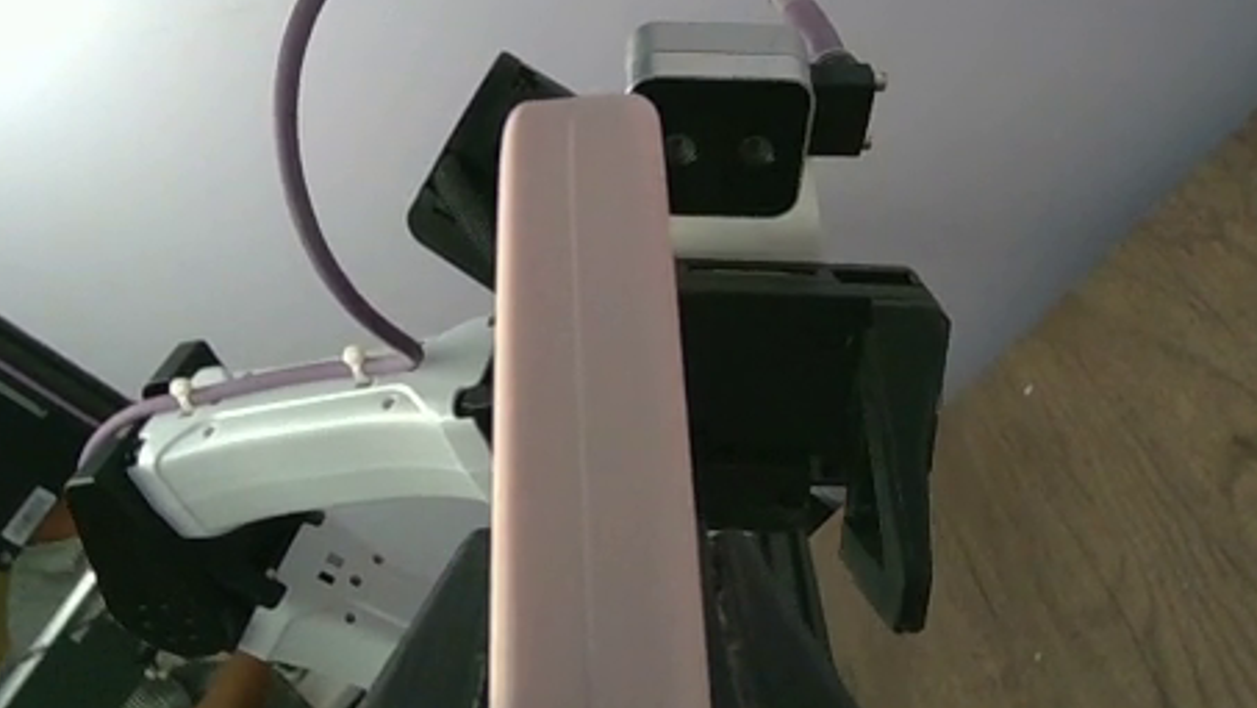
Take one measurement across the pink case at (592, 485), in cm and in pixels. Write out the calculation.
Physical size: about 1.3 cm
Endpoints: (494, 490), (691, 482)
Size in pixels = sqrt((691 - 494)^2 + (490 - 482)^2) = 197 px
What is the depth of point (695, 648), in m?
0.07
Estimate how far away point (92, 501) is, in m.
0.48
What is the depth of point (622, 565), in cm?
6.7
